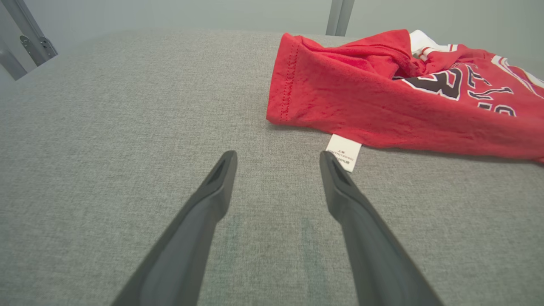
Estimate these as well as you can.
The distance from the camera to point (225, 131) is 18 cm.
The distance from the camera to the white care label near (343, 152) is 17 cm.
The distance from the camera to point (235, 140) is 18 cm.
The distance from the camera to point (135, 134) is 18 cm.
